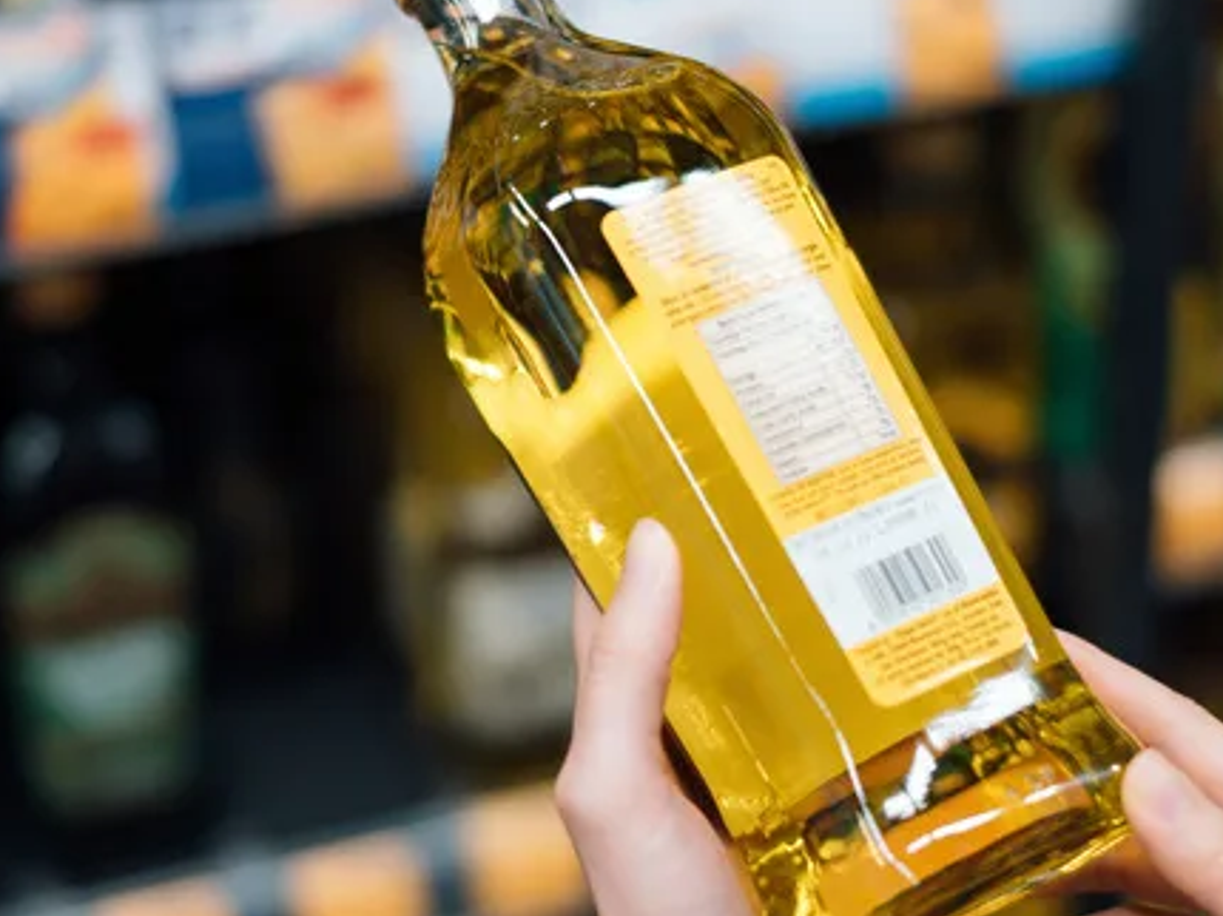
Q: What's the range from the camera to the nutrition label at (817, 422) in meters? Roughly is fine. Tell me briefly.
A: 0.73 metres.
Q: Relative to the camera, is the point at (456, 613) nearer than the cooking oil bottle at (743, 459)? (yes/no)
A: No.
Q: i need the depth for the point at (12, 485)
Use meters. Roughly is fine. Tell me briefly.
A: Somewhere near 1.00 metres.
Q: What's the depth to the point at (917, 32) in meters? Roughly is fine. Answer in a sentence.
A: It's about 0.96 metres away.
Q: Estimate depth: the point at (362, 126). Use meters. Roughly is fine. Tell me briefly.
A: 0.92 metres.
